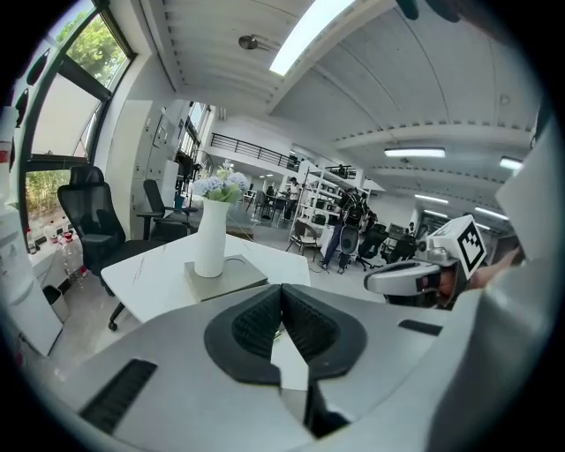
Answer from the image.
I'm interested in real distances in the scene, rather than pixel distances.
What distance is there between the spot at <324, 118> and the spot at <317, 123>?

0.24 meters

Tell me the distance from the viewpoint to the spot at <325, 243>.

2.62 meters

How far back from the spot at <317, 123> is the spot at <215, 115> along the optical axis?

1.99 meters

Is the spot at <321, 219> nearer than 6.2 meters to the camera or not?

Yes

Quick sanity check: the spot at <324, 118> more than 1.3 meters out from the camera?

Yes

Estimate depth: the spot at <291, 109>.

2.19 meters

